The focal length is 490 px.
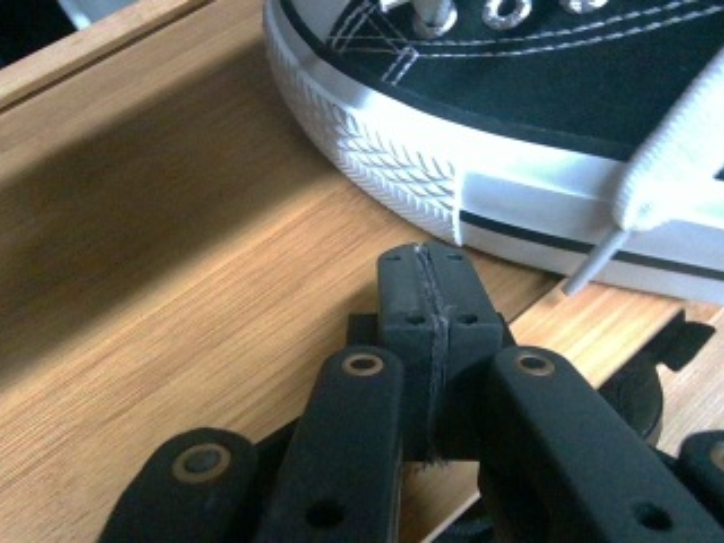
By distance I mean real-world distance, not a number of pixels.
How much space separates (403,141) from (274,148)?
0.188ft

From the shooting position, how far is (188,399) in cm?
11.0

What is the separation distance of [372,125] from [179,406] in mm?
76

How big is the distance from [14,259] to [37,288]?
16 mm

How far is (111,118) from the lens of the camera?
17.3cm

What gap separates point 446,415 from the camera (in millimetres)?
79

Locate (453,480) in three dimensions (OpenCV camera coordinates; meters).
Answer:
(0.015, 0.035, 0.081)

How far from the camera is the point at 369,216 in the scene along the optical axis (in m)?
0.130

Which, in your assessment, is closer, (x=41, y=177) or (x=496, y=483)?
(x=496, y=483)

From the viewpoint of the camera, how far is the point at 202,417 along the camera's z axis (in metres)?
0.107

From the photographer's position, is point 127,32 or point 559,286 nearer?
point 559,286

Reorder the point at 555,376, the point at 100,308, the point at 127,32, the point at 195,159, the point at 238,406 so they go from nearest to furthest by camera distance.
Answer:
1. the point at 555,376
2. the point at 238,406
3. the point at 100,308
4. the point at 195,159
5. the point at 127,32

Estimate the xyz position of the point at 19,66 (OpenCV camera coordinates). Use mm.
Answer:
(-135, -81, 195)

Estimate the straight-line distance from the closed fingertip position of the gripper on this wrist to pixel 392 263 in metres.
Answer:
0.022

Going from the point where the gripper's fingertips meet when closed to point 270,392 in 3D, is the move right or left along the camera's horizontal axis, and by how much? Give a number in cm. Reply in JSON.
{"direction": "left", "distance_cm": 3.2}

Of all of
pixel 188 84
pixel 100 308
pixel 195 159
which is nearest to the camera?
pixel 100 308

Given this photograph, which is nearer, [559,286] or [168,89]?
[559,286]

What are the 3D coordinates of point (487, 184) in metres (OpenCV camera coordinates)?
(0.026, -0.018, 0.101)

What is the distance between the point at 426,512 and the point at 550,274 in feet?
0.198

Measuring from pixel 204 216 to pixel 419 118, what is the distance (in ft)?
0.228

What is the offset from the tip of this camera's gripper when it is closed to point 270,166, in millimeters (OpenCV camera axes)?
(-39, -39, 33)

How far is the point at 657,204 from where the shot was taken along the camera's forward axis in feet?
0.285

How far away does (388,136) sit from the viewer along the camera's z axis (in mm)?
108

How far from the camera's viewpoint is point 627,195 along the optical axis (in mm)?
88

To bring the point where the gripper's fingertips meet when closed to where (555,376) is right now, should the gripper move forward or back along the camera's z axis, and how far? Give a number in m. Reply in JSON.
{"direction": "back", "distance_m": 0.045}

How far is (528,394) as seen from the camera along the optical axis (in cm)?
6.5

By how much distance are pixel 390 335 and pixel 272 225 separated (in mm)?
68
